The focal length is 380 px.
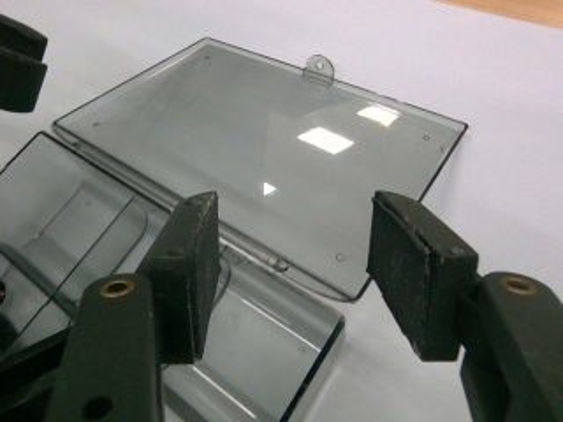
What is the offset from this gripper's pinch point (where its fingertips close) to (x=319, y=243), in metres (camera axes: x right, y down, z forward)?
(0.012, 0.010, 0.076)

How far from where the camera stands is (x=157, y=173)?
0.741 ft

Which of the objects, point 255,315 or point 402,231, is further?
point 255,315

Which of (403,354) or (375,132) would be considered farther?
(375,132)

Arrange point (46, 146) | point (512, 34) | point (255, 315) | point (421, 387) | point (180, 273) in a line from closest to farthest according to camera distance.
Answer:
point (180, 273) < point (421, 387) < point (255, 315) < point (46, 146) < point (512, 34)

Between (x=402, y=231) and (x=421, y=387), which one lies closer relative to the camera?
(x=402, y=231)

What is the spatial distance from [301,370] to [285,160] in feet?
0.36

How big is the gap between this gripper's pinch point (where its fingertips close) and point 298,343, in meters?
0.08

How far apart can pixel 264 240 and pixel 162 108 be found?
12.2cm

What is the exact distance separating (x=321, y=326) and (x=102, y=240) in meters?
0.11

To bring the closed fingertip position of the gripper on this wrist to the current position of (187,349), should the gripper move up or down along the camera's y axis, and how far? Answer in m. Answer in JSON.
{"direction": "down", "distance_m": 0.020}

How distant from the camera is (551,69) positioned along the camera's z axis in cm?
21.0

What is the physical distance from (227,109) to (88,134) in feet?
0.27

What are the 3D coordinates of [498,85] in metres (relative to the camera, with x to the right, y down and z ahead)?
(0.120, -0.069, 0.212)

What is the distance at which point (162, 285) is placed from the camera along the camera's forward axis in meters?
0.07

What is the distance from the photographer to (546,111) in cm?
20.0

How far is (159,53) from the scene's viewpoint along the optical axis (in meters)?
0.28

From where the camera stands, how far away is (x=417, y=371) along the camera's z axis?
0.16 metres

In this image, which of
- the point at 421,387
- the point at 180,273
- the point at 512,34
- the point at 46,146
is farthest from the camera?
the point at 512,34

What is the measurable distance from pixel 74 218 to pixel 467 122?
0.23 m

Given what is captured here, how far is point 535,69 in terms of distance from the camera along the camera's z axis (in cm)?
21.2

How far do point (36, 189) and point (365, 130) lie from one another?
0.18 m

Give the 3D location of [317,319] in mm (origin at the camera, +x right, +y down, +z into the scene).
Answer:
(16, 48, 171)

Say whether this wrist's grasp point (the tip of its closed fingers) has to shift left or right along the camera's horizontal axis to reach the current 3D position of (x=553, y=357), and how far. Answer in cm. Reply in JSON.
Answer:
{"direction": "right", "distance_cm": 3.1}

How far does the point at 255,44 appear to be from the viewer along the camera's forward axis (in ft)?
0.86

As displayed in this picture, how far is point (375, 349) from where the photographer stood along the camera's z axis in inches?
6.44

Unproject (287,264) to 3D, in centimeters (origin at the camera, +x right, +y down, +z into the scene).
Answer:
(0.2, 2.0, 14.0)
